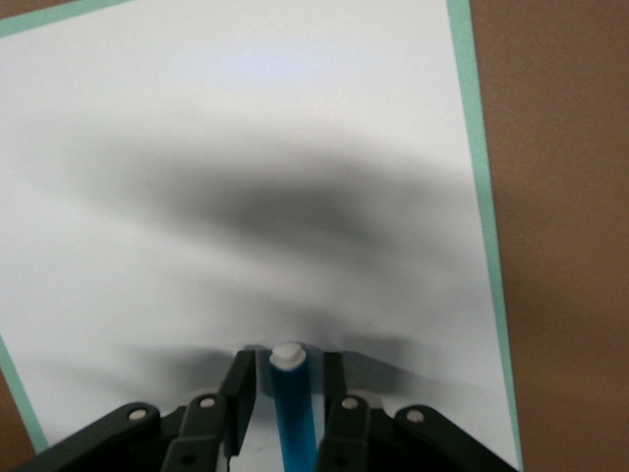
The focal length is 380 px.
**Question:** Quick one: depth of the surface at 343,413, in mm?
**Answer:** I'd estimate 112 millimetres.

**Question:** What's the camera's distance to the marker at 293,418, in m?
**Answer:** The depth is 0.160 metres.

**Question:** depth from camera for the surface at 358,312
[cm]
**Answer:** Estimated at 16.1 centimetres.

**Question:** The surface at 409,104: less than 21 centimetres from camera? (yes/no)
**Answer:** yes

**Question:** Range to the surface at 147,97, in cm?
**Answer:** I'd estimate 14.5 centimetres.

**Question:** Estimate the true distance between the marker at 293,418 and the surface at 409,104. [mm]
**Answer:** That's roughly 135 millimetres.

